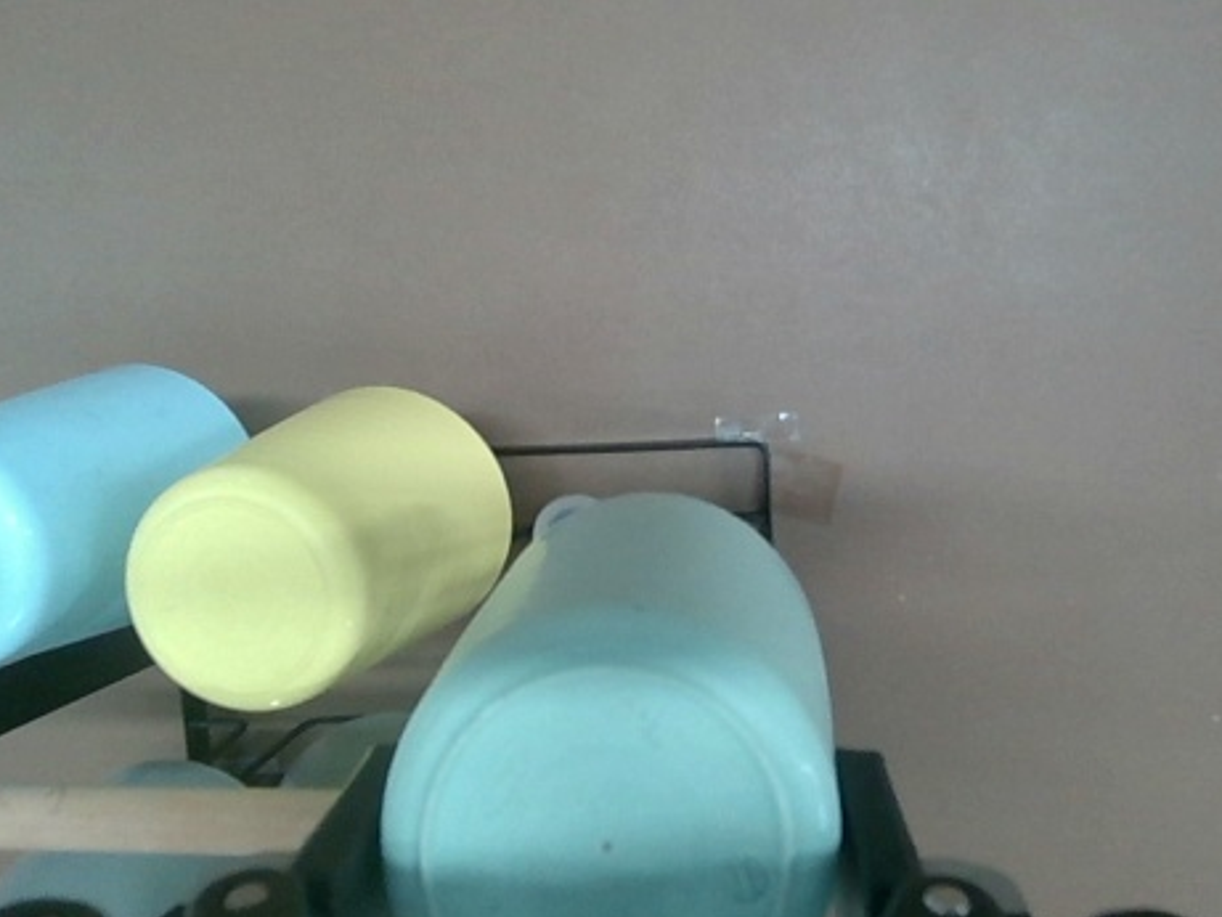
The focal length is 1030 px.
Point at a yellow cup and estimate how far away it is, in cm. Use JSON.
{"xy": [343, 534], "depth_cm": 23.0}
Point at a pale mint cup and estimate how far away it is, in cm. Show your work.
Pixel: (616, 817)
Opposite edges: (390, 775), (833, 775)
Size in pixels = 833 - 390 = 443 px
True size: about 5.5 cm
Distance = focal length * true size / size in pixels = 1030 * 5.5 / 443 = 12.8 cm
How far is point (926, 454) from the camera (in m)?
0.37
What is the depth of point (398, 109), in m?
0.38
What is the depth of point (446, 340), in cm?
38.5
